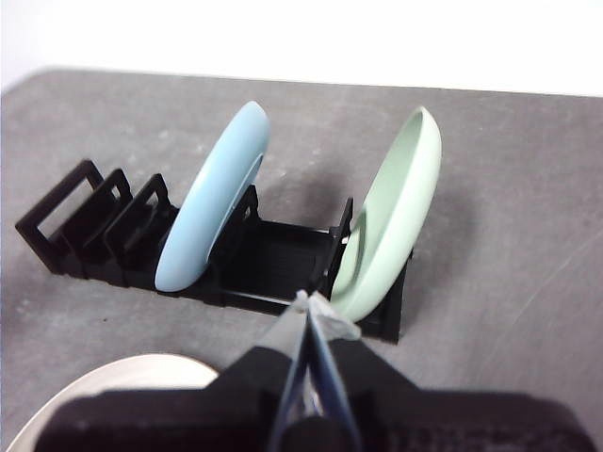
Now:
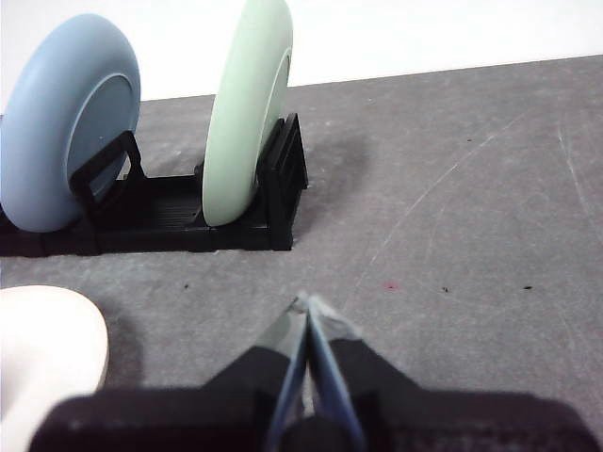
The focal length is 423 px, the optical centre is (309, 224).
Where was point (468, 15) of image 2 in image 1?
out of view
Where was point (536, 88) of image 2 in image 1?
out of view
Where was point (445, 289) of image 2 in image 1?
hidden
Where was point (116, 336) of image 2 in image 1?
hidden
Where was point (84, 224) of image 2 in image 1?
[214, 284]
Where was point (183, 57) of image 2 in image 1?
[286, 43]
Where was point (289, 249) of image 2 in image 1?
[396, 343]
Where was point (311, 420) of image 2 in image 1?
on the gripper
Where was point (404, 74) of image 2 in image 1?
[521, 91]
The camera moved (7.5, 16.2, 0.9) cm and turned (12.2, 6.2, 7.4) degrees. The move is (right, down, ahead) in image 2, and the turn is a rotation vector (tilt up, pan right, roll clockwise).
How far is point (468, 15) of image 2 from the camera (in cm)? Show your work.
Same point in image 1: out of view, so can't triangulate
Estimated depth ≈ 66.9 cm
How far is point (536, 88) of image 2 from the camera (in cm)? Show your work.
Same point in image 1: out of view, so can't triangulate
Estimated depth ≈ 58.8 cm
